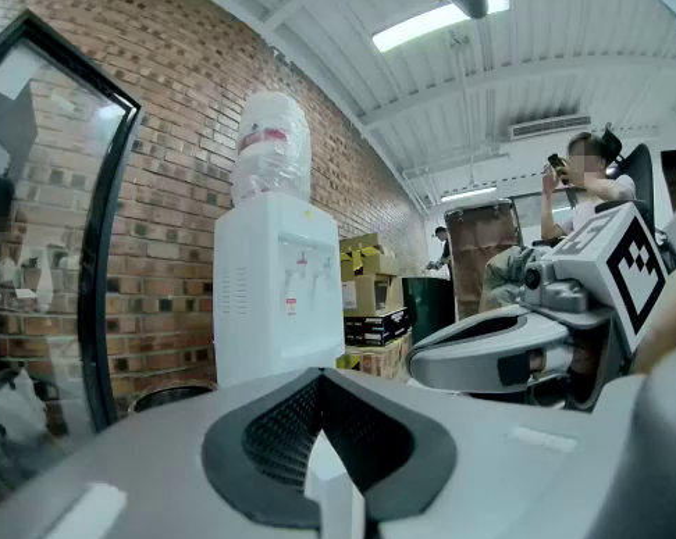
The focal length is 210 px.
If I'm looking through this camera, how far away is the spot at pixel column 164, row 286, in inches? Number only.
21.8
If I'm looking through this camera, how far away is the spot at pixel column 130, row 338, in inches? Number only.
17.3
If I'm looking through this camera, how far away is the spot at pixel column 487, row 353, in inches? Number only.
4.1
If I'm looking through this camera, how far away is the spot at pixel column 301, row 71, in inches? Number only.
55.8
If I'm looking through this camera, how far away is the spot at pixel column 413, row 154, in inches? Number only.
137.9
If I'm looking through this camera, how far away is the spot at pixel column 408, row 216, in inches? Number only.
152.8
